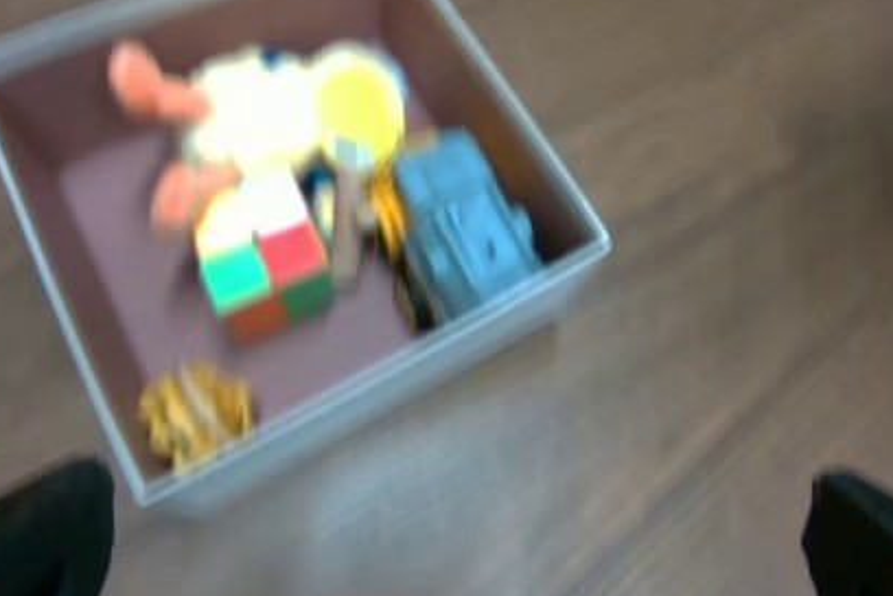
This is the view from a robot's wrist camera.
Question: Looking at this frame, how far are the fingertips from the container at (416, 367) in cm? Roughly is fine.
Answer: 17 centimetres

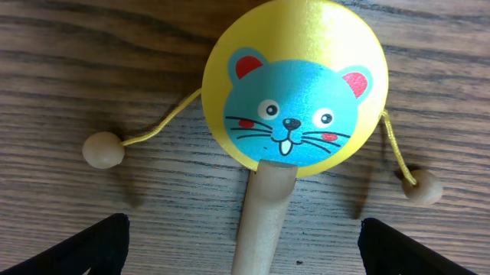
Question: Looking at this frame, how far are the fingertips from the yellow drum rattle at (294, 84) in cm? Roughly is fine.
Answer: 6 centimetres

